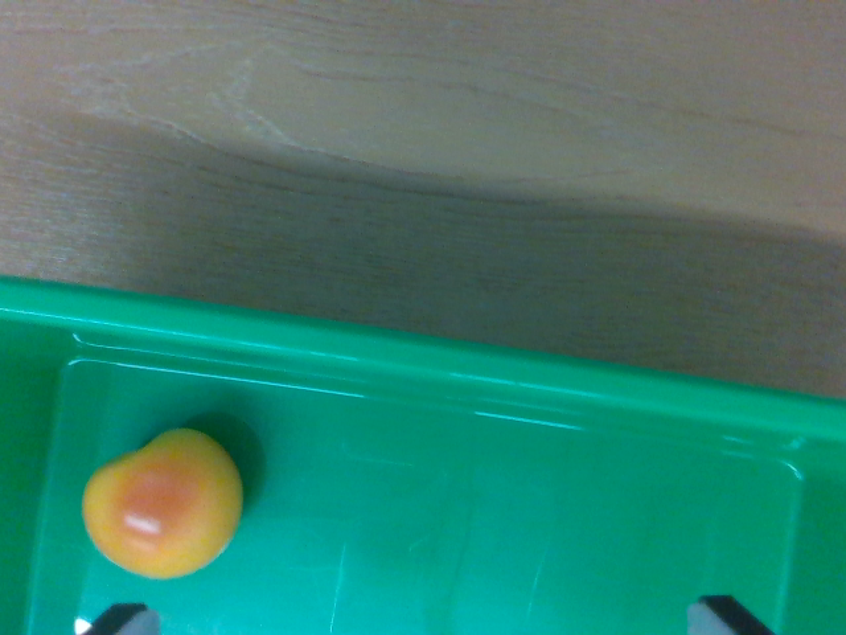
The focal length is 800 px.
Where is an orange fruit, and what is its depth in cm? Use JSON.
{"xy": [161, 504], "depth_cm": 31.6}
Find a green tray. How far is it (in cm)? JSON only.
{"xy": [436, 373], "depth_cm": 24.3}
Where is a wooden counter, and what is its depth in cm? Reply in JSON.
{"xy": [423, 160], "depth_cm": 37.5}
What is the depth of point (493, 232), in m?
0.377
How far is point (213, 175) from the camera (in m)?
0.372
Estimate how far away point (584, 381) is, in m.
0.242
